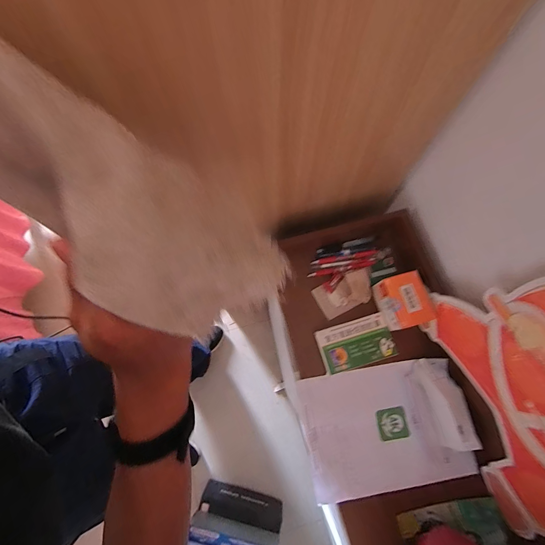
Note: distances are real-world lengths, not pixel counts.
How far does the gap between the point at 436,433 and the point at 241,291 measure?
53.2cm

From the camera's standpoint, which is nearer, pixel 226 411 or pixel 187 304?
pixel 187 304

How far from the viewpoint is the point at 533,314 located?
35.1 centimetres

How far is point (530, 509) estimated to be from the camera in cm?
42.2

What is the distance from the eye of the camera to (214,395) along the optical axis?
1.185 meters

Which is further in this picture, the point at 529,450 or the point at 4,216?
the point at 4,216

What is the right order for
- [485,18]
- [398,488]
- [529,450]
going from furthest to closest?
[398,488], [529,450], [485,18]

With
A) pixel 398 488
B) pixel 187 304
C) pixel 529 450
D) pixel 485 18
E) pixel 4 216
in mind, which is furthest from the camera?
pixel 4 216

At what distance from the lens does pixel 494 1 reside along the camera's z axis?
10.64 inches

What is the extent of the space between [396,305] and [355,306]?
0.085 metres

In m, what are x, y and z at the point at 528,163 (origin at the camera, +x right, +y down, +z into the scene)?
(0.692, -0.295, 0.759)

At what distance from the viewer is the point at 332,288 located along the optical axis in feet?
1.905

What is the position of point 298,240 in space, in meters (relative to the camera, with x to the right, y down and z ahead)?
(0.049, -0.062, 0.538)

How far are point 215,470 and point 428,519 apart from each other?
82.7 cm

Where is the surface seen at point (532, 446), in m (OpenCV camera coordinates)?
(0.363, 0.243, 0.391)

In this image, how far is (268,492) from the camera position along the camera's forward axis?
1.053m

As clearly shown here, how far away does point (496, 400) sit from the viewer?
1.414ft

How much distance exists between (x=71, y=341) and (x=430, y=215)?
3.389 ft

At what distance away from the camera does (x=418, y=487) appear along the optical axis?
1.639 feet

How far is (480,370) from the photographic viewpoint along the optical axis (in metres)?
0.449

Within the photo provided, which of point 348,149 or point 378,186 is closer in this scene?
point 348,149

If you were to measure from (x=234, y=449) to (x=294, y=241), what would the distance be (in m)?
0.960

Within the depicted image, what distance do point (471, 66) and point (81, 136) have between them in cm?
41.6
